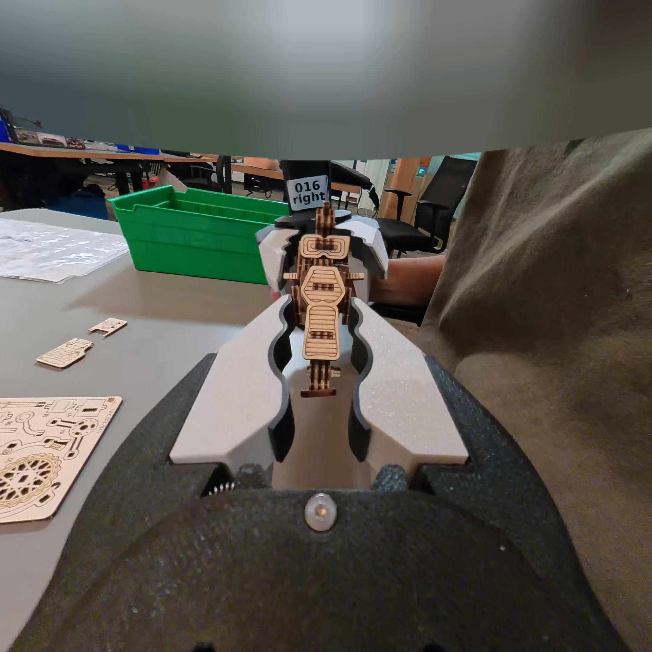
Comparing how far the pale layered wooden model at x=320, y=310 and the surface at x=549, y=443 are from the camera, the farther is the surface at x=549, y=443.
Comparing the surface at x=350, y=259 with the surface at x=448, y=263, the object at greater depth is the surface at x=448, y=263.
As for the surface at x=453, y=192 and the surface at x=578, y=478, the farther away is the surface at x=453, y=192.
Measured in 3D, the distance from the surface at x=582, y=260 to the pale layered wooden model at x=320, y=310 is 12.9 centimeters.
